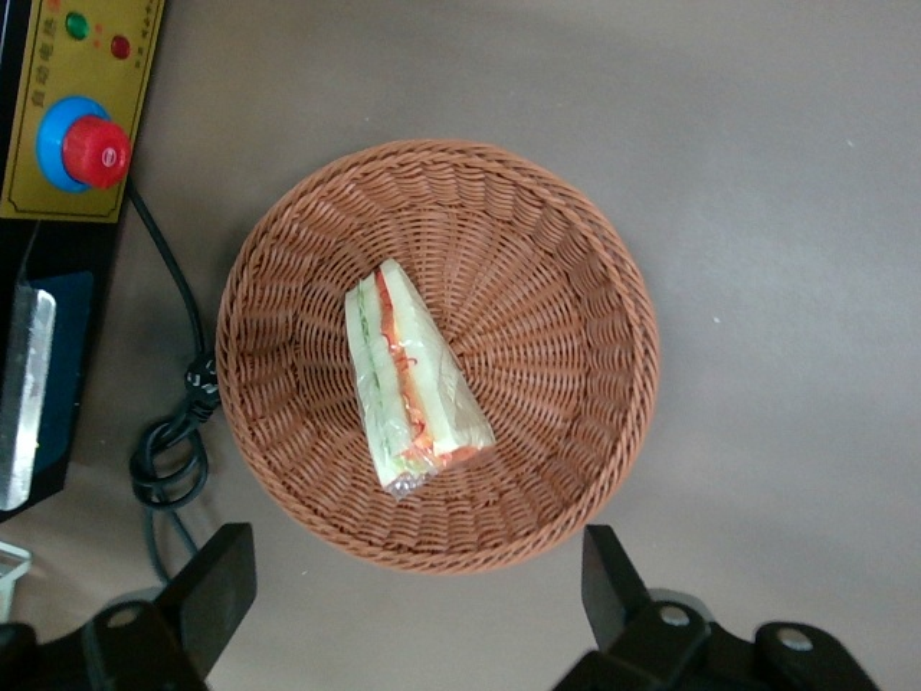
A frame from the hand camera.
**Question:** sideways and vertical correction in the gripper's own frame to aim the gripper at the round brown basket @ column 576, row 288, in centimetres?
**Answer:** right 9.1, up 5.9

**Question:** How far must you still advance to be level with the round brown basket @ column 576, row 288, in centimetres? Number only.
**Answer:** 23.6

